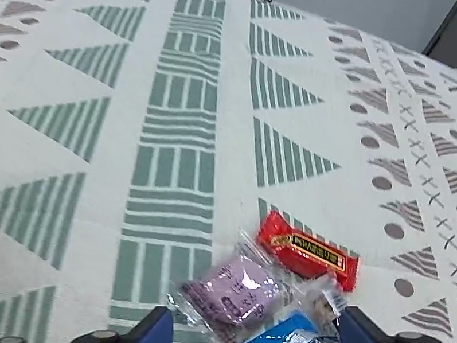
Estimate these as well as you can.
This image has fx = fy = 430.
In photo terms, if a rope tied to the patterned cloth at (126,121) is pulled rightwards, does the patterned cloth at (126,121) move away from the centre or toward the centre? -> toward the centre
From which side should air be blown at the patterned cloth at (126,121) to move it toward the photo's middle, right or left? -> left
